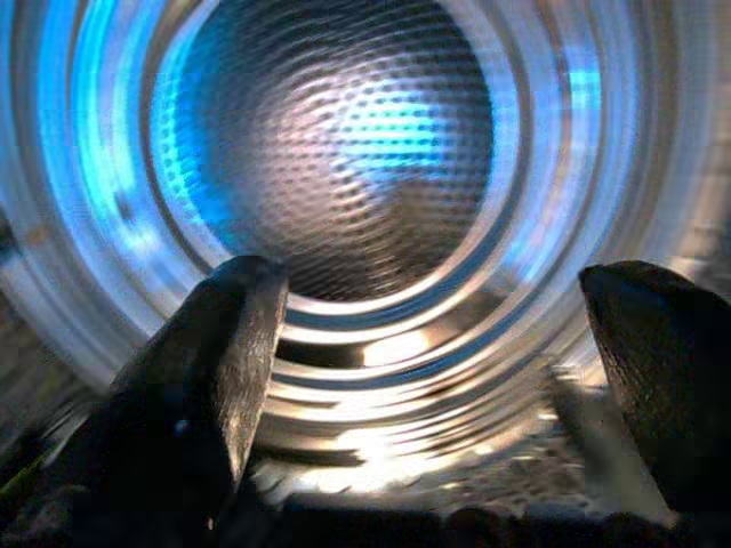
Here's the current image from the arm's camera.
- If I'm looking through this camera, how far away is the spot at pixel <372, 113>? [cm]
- 41 centimeters
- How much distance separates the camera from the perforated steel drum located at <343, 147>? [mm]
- 417 millimeters
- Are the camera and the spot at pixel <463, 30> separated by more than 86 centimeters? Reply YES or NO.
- NO
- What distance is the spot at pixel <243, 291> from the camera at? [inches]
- 3 inches
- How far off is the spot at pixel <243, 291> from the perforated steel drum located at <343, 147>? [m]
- 0.36 meters
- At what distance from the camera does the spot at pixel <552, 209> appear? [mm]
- 426 millimeters
